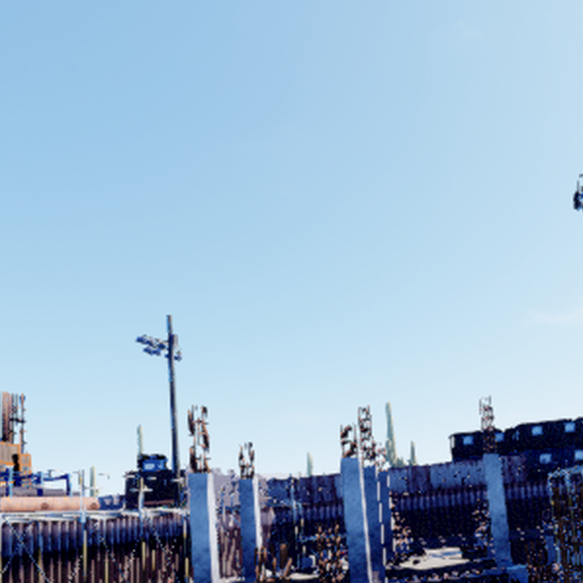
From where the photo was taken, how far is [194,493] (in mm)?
20528

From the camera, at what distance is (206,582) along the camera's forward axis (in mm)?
19498

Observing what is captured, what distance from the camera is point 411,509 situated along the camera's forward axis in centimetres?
4615

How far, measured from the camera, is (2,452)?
2905 cm

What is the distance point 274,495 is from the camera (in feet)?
169

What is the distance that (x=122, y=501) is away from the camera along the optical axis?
54.4 m

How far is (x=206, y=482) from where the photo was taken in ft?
67.4

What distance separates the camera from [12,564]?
808 inches

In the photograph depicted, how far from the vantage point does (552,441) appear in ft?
163

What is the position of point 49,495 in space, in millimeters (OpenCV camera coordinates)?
(-9531, 8471, 26689)
